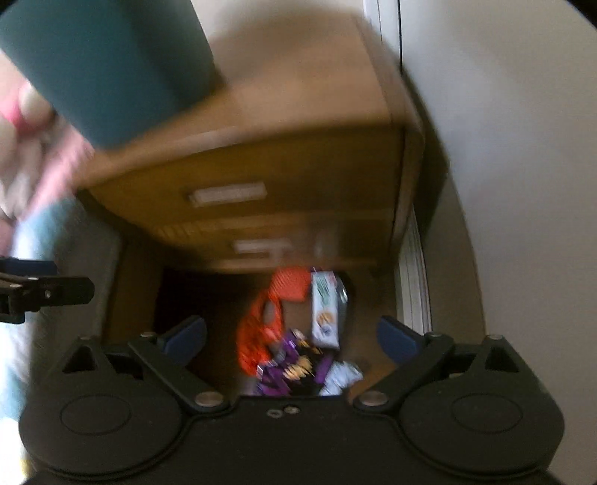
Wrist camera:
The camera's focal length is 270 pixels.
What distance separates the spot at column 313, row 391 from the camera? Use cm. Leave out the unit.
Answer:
50.4
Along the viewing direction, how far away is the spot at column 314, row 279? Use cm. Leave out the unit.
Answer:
61.7
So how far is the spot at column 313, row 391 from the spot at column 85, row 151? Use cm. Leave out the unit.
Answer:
60.6
